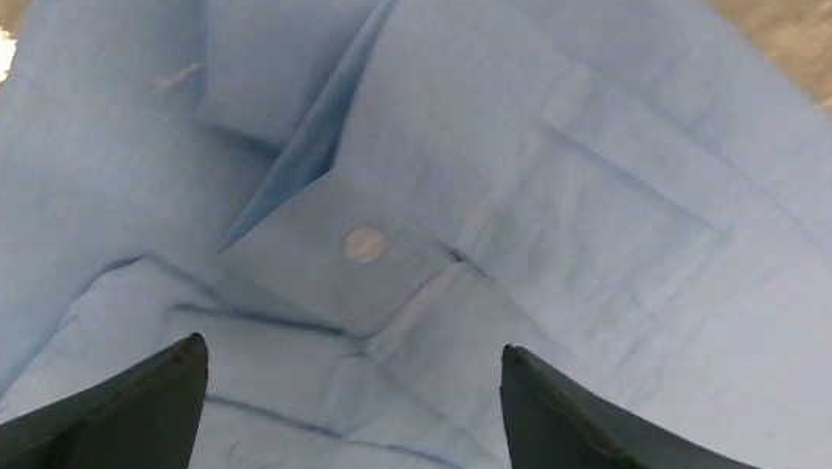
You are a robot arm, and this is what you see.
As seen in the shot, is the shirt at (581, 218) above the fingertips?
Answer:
Yes.
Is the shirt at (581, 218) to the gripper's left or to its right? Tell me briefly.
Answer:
Looks like right.
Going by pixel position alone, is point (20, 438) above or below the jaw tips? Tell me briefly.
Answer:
In the image, point (20, 438) is below the jaw tips.
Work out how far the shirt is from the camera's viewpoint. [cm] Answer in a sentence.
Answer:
That's 20.8 cm.
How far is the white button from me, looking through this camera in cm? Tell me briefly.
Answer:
Approximately 19.7 cm.
